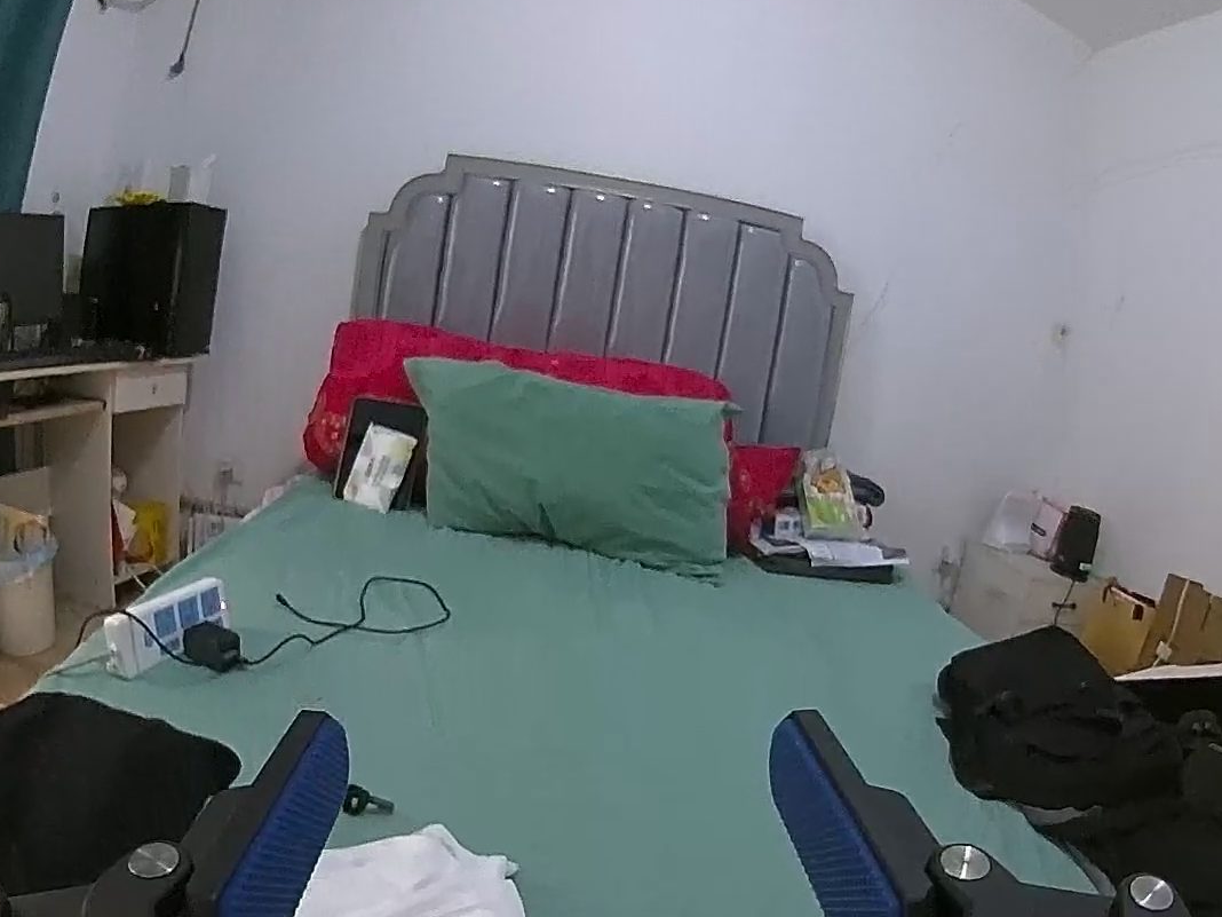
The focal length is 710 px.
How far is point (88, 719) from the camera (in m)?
0.470
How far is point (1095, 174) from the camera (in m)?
1.881
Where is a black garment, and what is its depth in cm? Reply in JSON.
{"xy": [42, 791], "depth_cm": 38.9}
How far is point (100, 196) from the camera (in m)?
1.761
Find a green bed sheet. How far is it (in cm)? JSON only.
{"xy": [589, 719], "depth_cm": 80.6}
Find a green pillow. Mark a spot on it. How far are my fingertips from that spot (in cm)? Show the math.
Where the fingertips would meet: at (554, 717), depth ≈ 13.1 cm
Green pillow: at (621, 476), depth ≈ 138.4 cm
Forward = object depth − fingertip depth = 138.4 − 13.1 = 125.3 cm
Right of the fingertips ≈ 13.0 cm
Down from the fingertips ≈ -14.4 cm
Straight-line distance = √(forward² + right² + down²) = √(125.3² + 13.0² + (-14.4)²) = 126.8 cm
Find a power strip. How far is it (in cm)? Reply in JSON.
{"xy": [189, 605], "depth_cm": 77.4}
